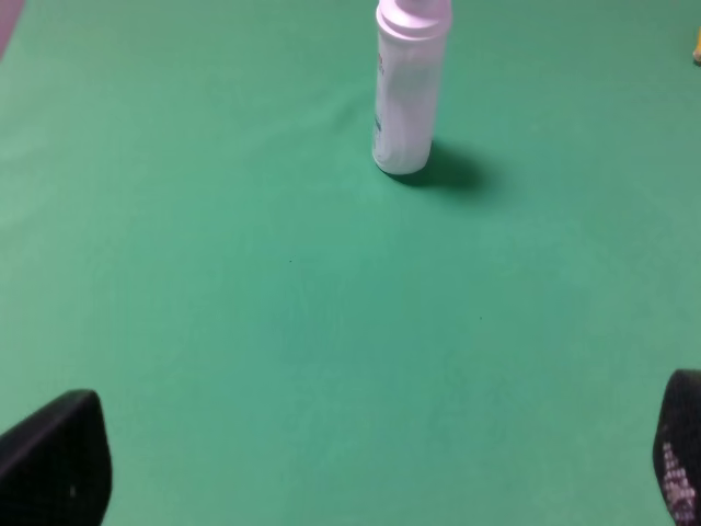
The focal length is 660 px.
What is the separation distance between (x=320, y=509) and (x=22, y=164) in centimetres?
29.3

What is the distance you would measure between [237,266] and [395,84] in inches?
5.61

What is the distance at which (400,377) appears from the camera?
0.368 metres

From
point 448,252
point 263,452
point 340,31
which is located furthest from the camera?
point 340,31

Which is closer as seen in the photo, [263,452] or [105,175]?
[263,452]

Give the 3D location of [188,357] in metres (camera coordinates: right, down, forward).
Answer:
(-0.089, 0.055, 0.372)

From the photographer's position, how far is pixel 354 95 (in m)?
0.483

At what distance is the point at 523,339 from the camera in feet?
1.257

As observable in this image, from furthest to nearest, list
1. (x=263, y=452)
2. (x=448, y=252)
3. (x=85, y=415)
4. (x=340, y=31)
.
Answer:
(x=340, y=31)
(x=448, y=252)
(x=263, y=452)
(x=85, y=415)

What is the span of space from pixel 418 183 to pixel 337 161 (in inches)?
2.24

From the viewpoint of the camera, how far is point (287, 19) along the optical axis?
525 millimetres

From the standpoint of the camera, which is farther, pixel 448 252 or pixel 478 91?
pixel 478 91

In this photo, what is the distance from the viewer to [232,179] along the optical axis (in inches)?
17.31

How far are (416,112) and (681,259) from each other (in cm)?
18.7

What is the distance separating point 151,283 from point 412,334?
0.157 meters

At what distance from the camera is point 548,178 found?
0.447m

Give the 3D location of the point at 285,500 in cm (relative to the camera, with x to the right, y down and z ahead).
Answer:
(-3.2, 11.9, 33.3)

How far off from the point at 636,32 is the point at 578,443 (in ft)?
1.125

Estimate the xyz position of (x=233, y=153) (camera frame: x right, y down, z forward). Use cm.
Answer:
(-7.8, -7.1, 45.1)

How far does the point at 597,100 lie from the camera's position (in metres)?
0.487

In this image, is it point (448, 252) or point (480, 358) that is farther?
point (448, 252)

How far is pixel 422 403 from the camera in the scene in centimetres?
36.1

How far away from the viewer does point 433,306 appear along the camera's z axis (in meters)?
0.393
